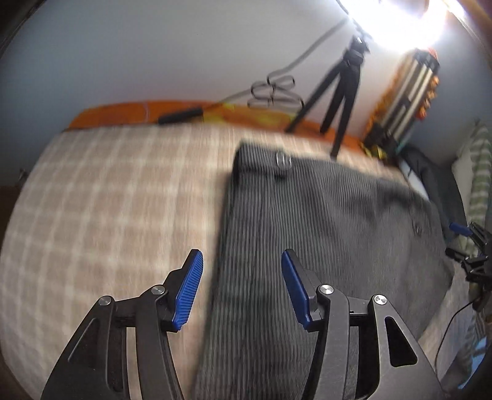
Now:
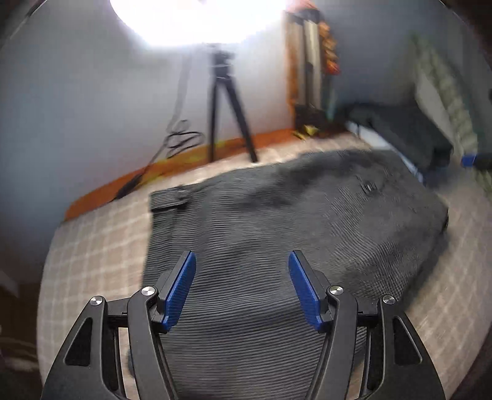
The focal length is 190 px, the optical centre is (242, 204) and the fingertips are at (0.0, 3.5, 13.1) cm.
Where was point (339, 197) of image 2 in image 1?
[399, 228]
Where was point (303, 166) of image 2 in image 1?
[389, 189]
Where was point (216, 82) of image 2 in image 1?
[339, 63]
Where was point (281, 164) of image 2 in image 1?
[376, 179]
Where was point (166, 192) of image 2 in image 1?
[264, 152]
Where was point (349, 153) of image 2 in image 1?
[413, 194]
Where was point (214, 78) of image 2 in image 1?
[341, 59]
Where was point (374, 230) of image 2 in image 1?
[411, 267]
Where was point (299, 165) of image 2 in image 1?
[388, 187]
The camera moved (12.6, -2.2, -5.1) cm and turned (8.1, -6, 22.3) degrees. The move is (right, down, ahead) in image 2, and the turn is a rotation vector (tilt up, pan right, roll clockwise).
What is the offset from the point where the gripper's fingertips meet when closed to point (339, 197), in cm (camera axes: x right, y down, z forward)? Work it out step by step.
In image 1: (399, 228)
Lens distortion: too large to triangulate
Estimated depth ≈ 22.7 cm
Right of the camera ≈ 12.7 cm
Down from the camera ≈ -0.9 cm
From the fingertips = (right, down, depth) - fingertips = (12.7, -0.9, 22.7) - (0.0, 3.5, 13.1) = (12.7, -4.4, 9.6) cm
Between the fingers? no
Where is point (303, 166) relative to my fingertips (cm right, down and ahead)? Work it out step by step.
In image 1: (389, 189)
Lens distortion: too large to triangulate
Estimated depth ≈ 24.4 cm
Right of the camera ≈ 8.2 cm
Down from the camera ≈ -5.1 cm
From the fingertips = (right, down, depth) - fingertips = (8.2, -5.1, 24.4) - (0.0, 3.5, 13.1) = (8.2, -8.6, 11.3) cm
Between the fingers? no
